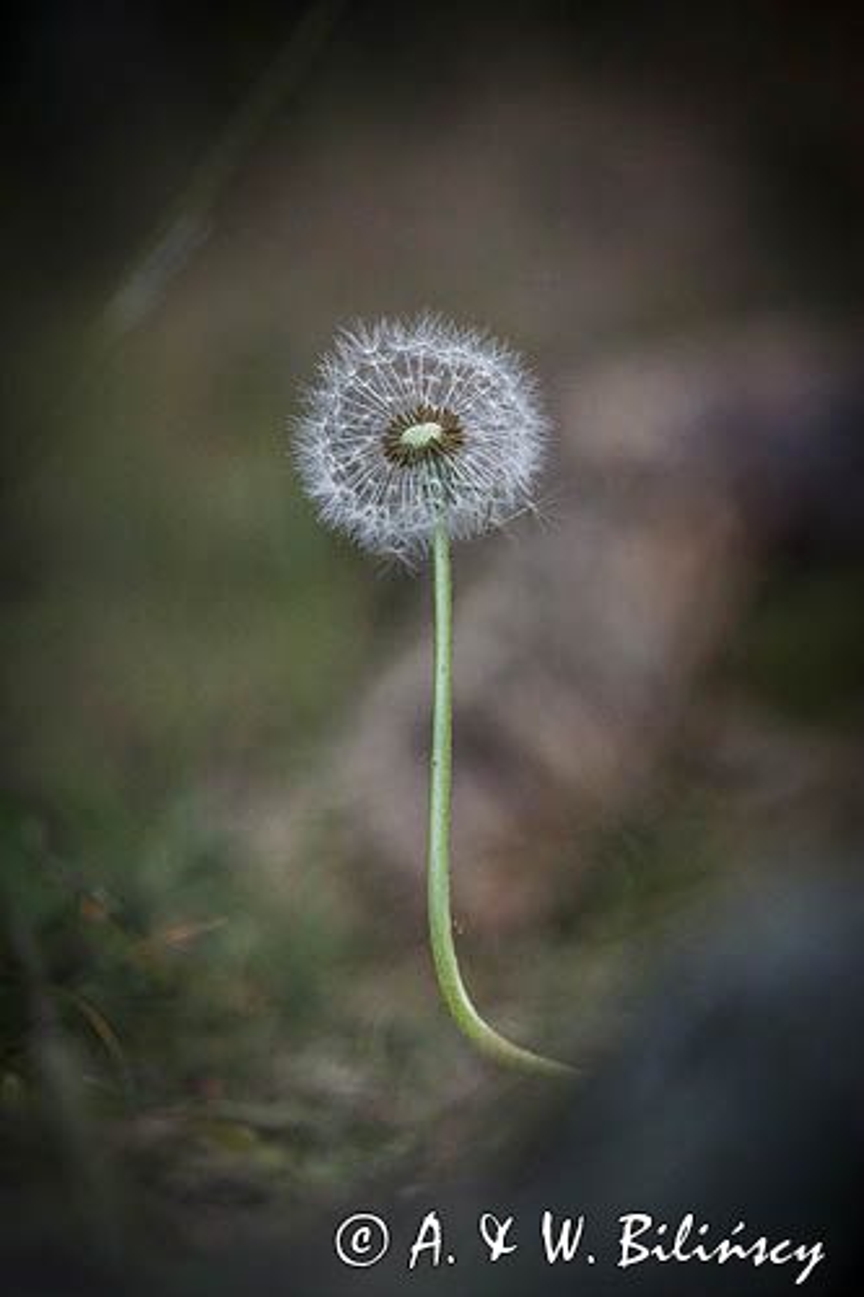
How long is the dandelion seed at column 416, row 494 physically in centimeters? Round it. Write numbers in words.
thirteen centimetres
